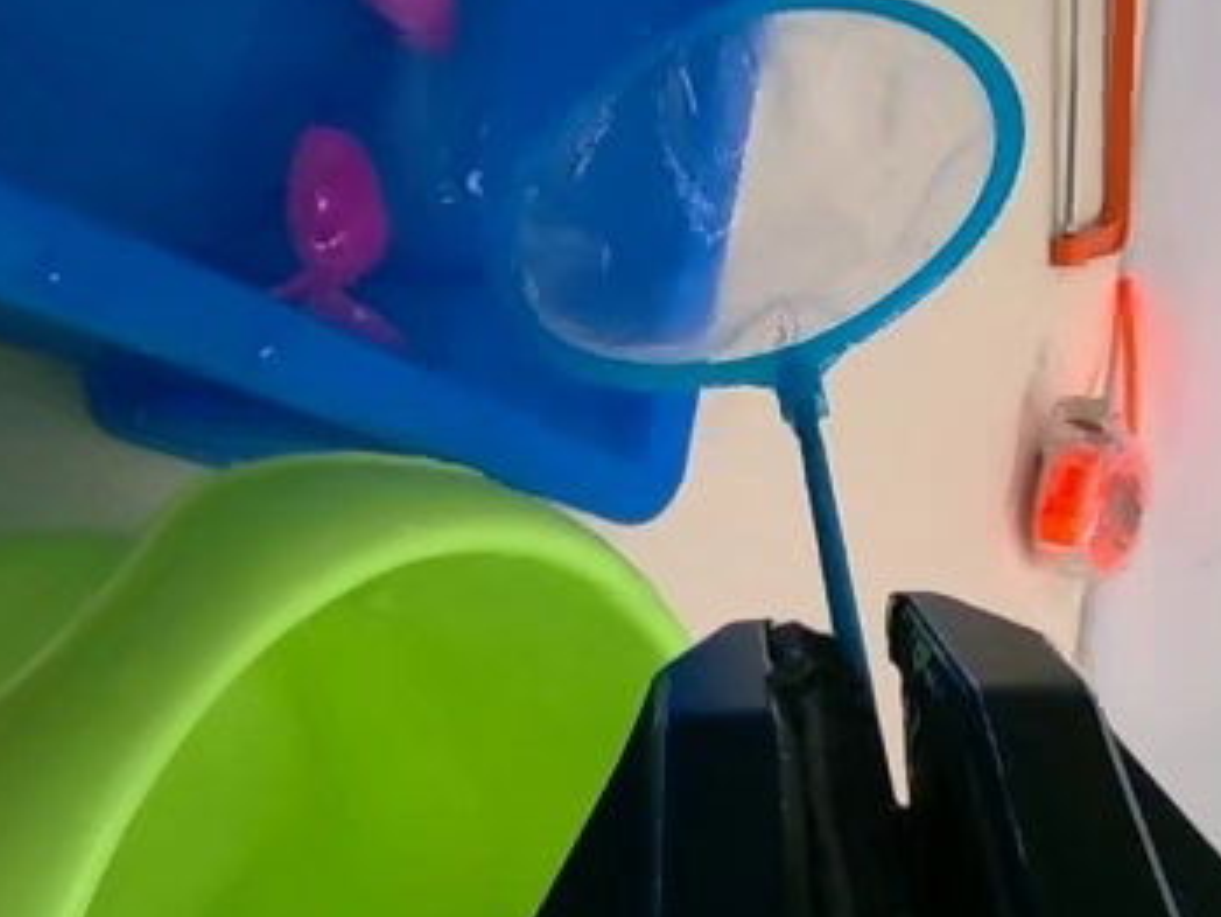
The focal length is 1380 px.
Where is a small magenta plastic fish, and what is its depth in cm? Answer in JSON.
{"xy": [337, 215], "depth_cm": 23.4}
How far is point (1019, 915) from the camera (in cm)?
6.3
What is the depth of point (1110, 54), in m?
0.604
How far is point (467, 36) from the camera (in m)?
0.248
